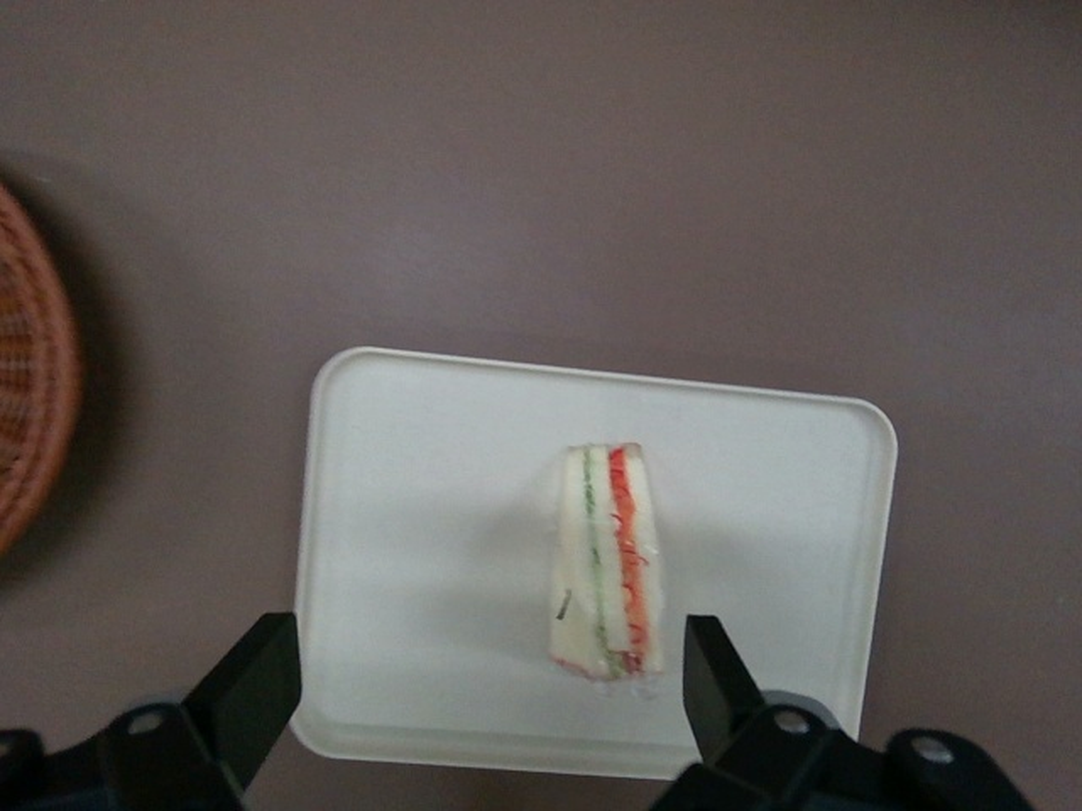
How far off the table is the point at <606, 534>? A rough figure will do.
~0.05 m

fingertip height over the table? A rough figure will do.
~0.26 m

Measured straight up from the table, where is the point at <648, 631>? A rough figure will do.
~0.09 m

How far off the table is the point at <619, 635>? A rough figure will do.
~0.09 m

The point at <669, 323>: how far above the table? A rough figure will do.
~0.00 m

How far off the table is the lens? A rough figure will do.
~0.42 m

